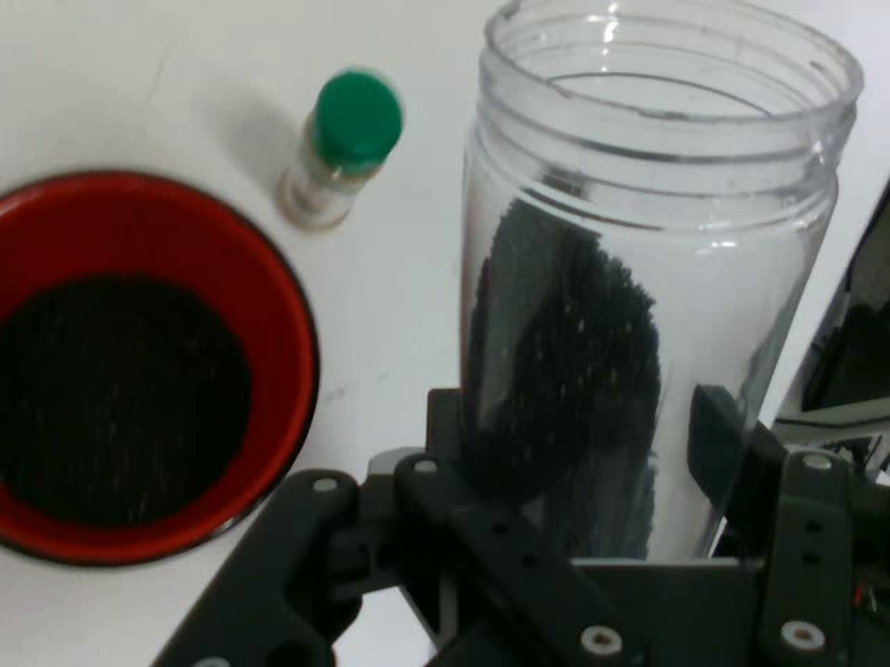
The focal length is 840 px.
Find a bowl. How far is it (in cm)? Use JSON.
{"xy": [277, 335], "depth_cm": 37.2}
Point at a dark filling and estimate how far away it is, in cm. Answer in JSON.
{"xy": [117, 402], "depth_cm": 38.4}
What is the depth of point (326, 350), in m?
0.433
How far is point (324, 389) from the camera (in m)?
0.429
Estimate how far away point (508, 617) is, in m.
0.100
